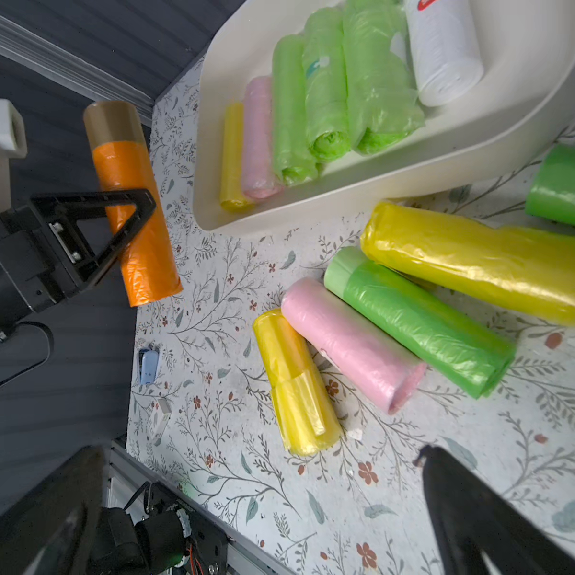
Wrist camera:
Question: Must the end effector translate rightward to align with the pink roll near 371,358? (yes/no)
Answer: Yes

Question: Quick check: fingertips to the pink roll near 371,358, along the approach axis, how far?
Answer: In the pointing direction, the distance still to close between the jaws and the pink roll near 371,358 is 0.140 meters.

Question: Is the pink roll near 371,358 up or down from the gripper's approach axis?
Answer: In the gripper's own frame, the vertical direction toward the pink roll near 371,358 is down.

